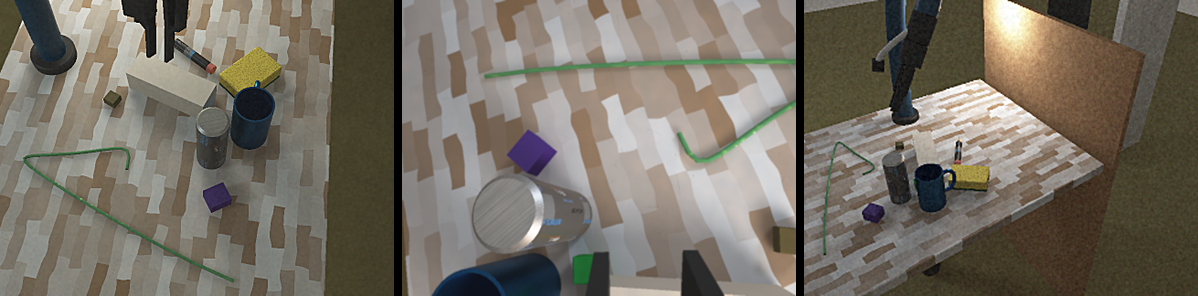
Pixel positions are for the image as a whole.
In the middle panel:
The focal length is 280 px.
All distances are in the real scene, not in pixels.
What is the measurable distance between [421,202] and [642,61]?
1.070 feet

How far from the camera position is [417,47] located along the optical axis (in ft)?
1.419

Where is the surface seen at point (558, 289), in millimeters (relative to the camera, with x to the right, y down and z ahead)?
(-41, 147, 294)

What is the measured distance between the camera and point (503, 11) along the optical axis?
0.413 meters

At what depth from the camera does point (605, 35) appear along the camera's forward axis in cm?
36.4

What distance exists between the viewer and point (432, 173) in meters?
0.372

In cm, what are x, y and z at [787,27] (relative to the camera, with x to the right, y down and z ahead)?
(22.0, -14.0, 31.0)

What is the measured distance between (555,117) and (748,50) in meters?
0.243

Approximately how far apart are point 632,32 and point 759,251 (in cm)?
28.9

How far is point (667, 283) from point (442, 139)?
0.327 metres

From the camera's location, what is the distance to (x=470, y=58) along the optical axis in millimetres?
405

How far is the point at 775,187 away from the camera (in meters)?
0.273

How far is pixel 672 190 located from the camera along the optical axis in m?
0.297

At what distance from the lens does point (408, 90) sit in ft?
1.364

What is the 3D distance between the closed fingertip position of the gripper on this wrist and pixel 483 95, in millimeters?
354

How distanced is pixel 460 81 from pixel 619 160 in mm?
251

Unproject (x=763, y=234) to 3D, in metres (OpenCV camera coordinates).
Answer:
(0.163, 0.085, 0.266)

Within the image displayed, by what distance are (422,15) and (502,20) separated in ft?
0.458

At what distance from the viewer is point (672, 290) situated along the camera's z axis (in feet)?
0.750
